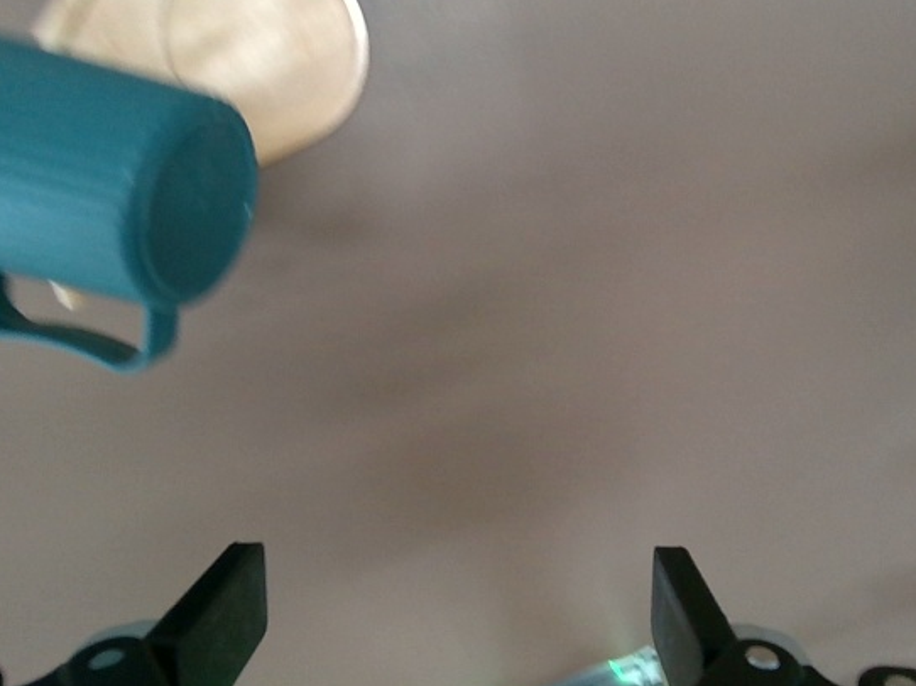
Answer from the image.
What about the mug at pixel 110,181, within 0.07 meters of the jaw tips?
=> no
